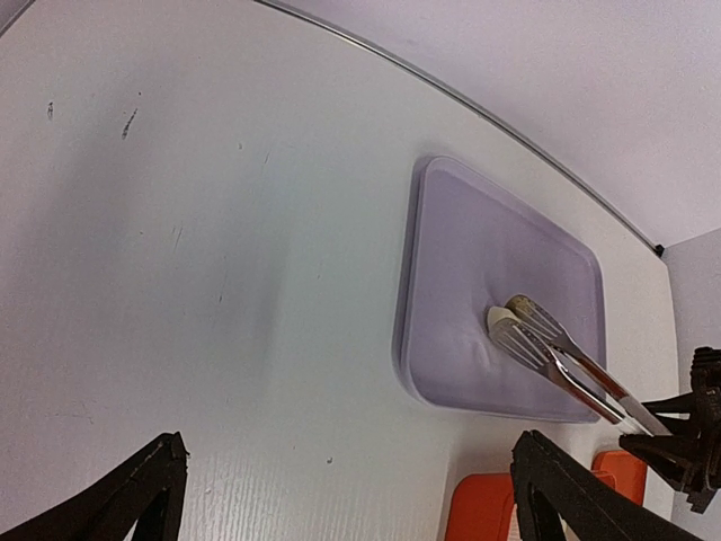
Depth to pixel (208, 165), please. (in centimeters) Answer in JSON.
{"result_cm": 24.1}
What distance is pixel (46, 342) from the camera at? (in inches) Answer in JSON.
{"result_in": 6.5}
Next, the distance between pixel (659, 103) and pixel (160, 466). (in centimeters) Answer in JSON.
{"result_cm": 59.6}
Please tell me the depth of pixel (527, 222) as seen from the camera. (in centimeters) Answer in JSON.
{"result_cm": 39.0}
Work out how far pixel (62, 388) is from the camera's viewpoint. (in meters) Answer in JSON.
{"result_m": 0.163}
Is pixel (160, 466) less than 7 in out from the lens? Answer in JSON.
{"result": true}
